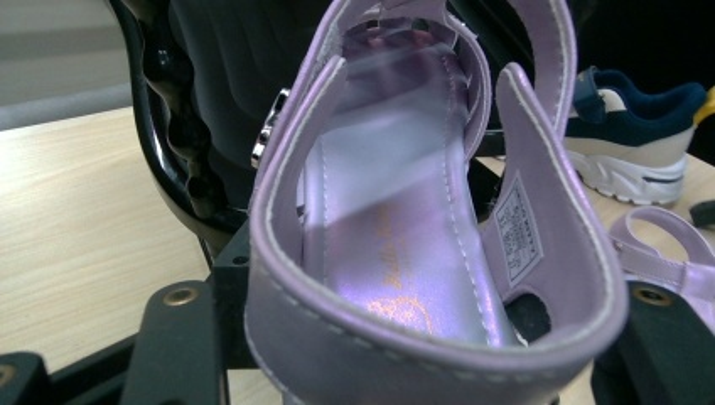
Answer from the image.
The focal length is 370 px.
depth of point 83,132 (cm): 39
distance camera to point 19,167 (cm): 34
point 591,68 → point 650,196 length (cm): 13
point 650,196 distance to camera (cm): 34
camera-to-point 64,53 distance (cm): 121
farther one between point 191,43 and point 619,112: point 619,112
